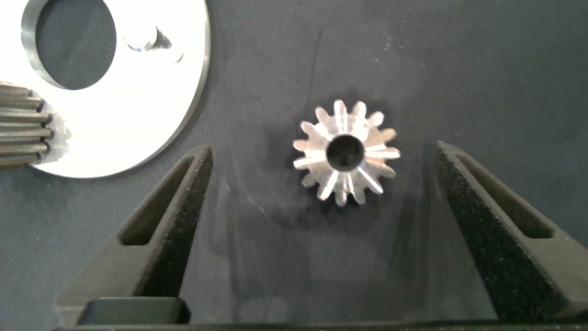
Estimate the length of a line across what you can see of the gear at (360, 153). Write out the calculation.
Physical size ≈ 3.8 cm
Opposite edges: (304, 153), (399, 153)
Size in pixels = 399 - 304 = 95 px
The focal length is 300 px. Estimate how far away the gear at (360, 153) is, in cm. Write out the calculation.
Distance = focal length × physical size / size in pixels = 300 × 3.8 / 95 = 12.0 cm
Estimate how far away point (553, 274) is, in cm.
6.7
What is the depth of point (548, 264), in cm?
7.0
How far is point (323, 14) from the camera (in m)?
0.136
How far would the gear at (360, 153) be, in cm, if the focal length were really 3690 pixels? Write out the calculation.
Distance = focal length × physical size / size in pixels = 3690 × 3.8 / 95 = 147.6 cm
